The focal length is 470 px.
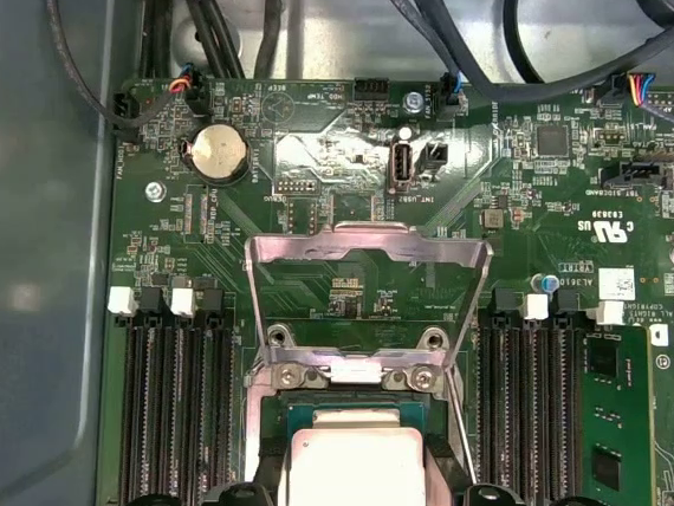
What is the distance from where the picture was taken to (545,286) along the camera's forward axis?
0.163 meters

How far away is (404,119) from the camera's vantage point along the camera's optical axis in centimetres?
17.6

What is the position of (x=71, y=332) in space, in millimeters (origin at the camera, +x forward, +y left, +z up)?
(150, 86, -26)

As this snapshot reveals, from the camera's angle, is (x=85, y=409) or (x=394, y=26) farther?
(x=394, y=26)

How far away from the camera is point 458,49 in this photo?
0.142m

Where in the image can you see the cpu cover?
(368, 242)

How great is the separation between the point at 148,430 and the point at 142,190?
8.6cm

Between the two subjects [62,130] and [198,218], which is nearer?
[62,130]

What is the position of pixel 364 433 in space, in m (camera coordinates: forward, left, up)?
(0.148, -0.009, -0.057)

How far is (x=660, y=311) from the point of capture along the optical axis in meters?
0.169

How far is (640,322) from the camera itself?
16.9 cm

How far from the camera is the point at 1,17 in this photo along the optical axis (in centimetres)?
11.8

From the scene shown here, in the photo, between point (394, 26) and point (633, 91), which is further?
point (394, 26)

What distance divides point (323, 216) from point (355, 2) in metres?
0.095

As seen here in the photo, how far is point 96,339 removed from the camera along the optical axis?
16.1 cm

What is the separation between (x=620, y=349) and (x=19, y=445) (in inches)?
6.97

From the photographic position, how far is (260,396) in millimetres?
161

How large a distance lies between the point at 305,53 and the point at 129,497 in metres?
0.180
